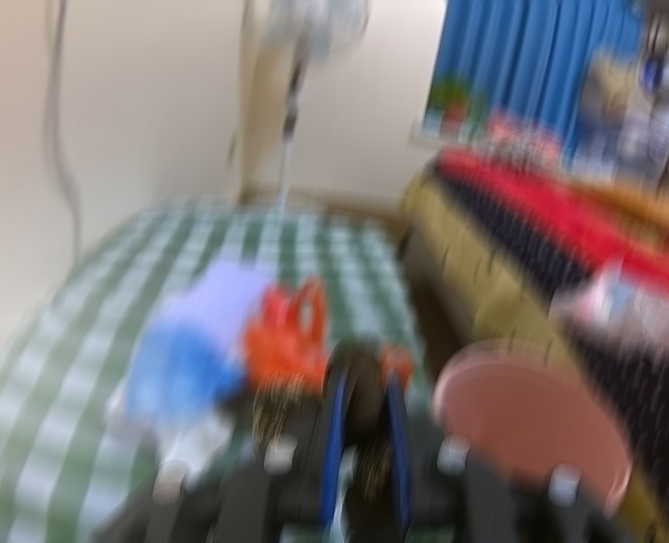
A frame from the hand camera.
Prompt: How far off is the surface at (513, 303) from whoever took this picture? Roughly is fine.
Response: 579 millimeters.

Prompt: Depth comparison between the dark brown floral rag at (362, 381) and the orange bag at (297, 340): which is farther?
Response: The orange bag is deeper.

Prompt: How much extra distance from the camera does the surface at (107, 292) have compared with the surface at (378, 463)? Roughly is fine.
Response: 295 millimeters.

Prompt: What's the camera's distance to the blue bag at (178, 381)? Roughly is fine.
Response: Roughly 222 millimeters.

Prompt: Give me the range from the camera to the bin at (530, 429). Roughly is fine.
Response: It's about 421 millimeters away.

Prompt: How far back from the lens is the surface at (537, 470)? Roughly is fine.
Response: Its depth is about 402 millimeters.

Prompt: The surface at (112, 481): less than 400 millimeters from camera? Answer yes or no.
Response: Yes

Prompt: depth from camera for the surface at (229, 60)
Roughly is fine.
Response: Looks like 1035 millimeters.

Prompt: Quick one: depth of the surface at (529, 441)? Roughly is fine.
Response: It's about 421 millimeters away.

